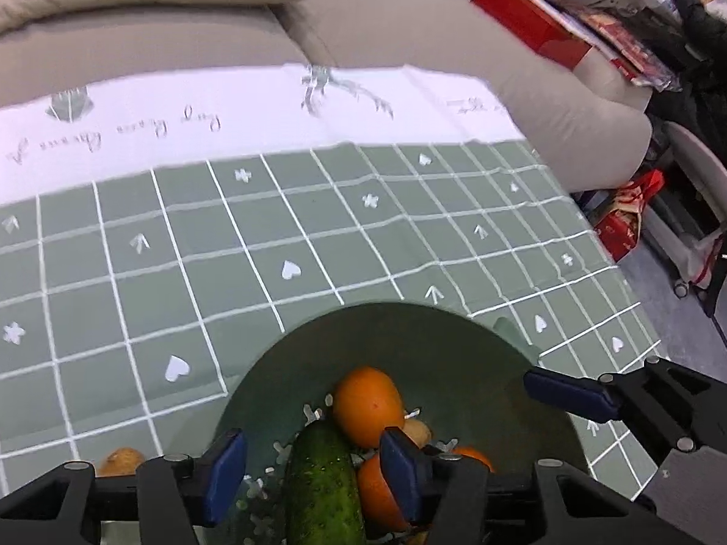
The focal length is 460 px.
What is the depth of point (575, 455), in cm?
20.6
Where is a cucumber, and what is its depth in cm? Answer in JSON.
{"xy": [325, 523], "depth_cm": 18.1}
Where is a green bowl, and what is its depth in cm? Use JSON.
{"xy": [454, 369], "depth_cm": 24.5}
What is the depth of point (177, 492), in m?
0.09
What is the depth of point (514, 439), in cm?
23.7
